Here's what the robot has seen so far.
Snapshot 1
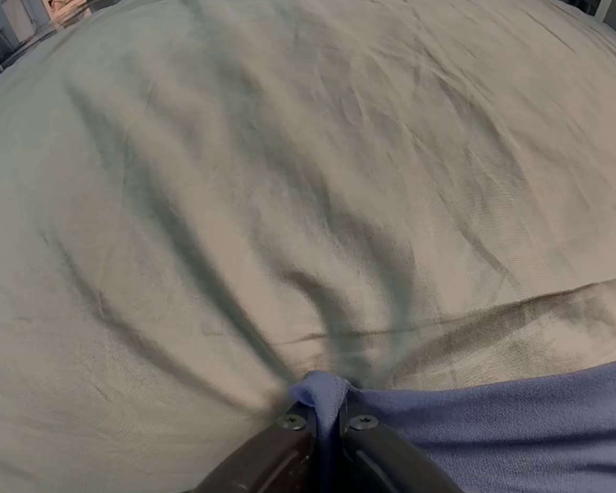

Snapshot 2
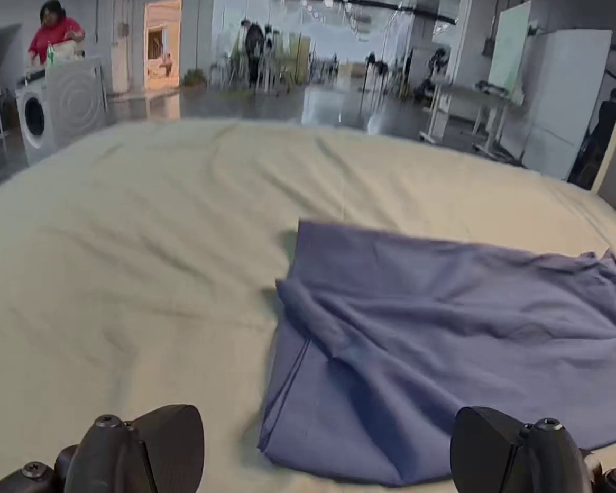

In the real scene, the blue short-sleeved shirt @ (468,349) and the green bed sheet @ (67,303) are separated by three hundred eighty-nine millimetres, point to point.
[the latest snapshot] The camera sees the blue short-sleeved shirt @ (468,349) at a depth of two hundred twenty-seven millimetres.
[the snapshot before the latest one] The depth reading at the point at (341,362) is eighty-nine millimetres.
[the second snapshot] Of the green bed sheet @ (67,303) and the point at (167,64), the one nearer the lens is the green bed sheet @ (67,303).
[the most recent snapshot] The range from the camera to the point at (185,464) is seventy-five millimetres.
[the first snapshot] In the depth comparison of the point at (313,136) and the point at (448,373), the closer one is the point at (448,373).
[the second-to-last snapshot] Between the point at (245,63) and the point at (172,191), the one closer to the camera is the point at (172,191).
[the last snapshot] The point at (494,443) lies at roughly sixty-three millimetres from the camera.
